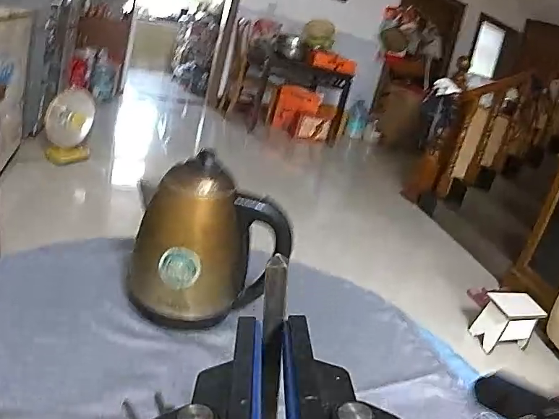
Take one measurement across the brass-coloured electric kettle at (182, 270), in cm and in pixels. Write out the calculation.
Physical size ≈ 21.8 cm
Edges: (145, 316), (246, 194)
Apparent size = √((246 − 145)² + (316 − 194)²) = 158 px
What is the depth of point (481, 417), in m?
0.545
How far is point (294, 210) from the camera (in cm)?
269.7
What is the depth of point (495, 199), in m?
3.034
